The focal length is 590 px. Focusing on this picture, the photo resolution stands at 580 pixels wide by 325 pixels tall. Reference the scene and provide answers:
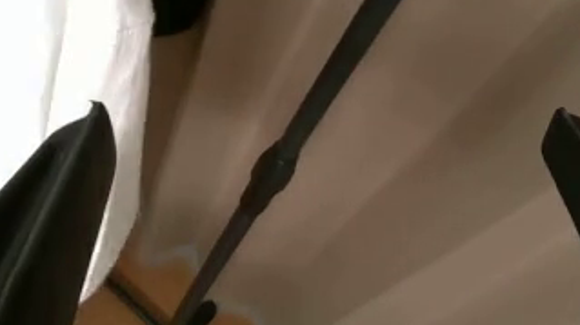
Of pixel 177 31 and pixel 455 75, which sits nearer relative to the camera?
pixel 455 75

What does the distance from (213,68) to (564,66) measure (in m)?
0.478

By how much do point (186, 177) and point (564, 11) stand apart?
74.1cm

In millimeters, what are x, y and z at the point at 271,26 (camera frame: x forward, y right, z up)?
(692, -22, 161)

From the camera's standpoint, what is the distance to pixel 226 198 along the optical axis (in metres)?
1.016

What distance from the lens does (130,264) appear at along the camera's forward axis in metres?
1.220

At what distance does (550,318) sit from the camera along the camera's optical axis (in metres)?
0.674

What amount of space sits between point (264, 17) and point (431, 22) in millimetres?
228

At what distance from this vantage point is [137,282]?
1.200 metres

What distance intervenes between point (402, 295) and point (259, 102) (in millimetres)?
338

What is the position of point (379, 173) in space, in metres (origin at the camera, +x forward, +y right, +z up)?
(0.719, 0.107, -0.013)

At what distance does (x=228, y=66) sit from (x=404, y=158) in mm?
277

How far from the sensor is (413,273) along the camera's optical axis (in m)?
0.793

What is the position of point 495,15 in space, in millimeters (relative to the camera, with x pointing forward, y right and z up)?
(491, 171, 123)

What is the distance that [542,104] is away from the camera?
51.4 centimetres

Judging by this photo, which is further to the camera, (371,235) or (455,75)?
(371,235)

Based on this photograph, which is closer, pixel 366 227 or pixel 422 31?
pixel 422 31

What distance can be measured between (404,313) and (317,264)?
0.154m

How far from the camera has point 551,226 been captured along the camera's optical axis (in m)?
0.589

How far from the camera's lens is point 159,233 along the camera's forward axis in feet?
4.171

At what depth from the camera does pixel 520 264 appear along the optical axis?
25.74 inches
